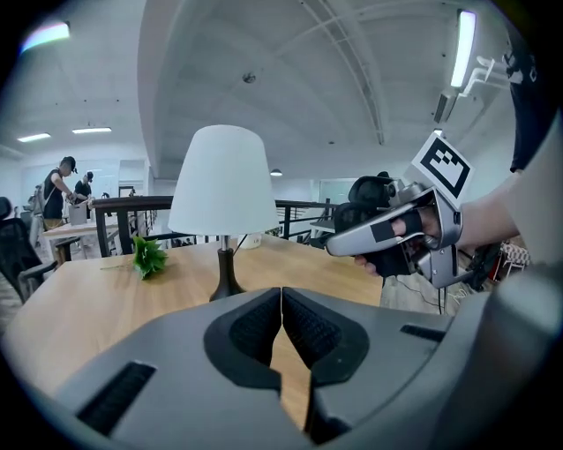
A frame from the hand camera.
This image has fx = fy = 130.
Question: Say the depth of pixel (349, 236).
Answer: 5.8 inches.

Question: which is nearer, pixel (376, 278) or the lamp at (223, 184)
Answer: The lamp at (223, 184).

Question: What's the depth of pixel (379, 237) in this frame?
Answer: 5.0 inches.

